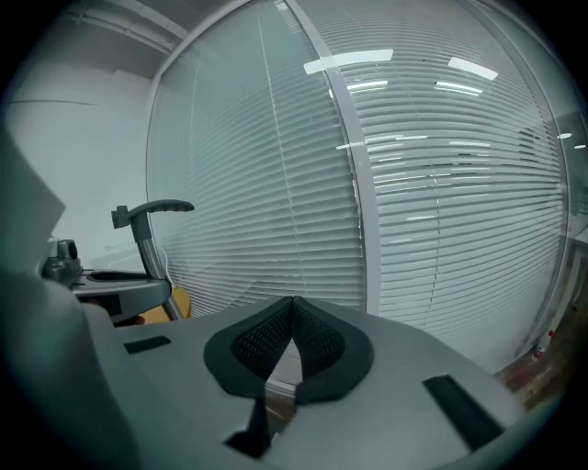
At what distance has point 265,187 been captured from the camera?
32.6 cm

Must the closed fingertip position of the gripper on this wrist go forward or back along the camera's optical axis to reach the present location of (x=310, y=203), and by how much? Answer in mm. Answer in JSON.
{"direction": "forward", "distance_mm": 190}

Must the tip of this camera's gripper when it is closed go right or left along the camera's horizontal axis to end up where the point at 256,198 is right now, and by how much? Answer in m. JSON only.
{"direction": "left", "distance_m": 0.092}

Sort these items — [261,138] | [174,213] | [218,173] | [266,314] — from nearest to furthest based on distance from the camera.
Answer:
[266,314] → [261,138] → [218,173] → [174,213]

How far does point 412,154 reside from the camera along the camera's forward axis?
8.10 inches

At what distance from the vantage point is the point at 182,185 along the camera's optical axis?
1.435ft

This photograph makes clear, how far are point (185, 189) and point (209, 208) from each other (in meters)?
0.174

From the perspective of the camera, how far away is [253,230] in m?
0.359

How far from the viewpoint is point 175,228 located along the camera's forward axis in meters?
0.496

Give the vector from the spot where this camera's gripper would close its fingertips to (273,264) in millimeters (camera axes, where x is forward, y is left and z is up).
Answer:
(251, 52, -34)

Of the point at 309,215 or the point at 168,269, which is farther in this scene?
the point at 168,269

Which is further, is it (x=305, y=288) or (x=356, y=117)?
(x=305, y=288)

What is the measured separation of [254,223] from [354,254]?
9.97 inches

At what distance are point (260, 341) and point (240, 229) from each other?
34.8 centimetres

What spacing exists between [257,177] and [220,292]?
43.5 cm

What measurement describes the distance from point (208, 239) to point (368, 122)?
55.5cm

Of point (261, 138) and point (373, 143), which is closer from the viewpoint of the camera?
point (373, 143)

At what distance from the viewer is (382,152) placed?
226mm

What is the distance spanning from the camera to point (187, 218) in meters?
0.453

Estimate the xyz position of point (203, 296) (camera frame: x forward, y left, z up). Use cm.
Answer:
(51.3, 40.6, -28.3)

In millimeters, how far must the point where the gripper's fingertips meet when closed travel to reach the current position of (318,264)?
220

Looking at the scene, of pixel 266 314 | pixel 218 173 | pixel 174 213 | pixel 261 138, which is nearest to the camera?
pixel 266 314

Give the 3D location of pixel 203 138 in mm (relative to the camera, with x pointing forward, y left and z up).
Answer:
(368, 315, 322)

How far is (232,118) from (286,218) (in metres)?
0.344

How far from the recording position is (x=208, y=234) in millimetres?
424

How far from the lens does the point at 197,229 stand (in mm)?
440

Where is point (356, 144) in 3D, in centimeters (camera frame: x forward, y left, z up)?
(23.8, -12.3, 17.7)
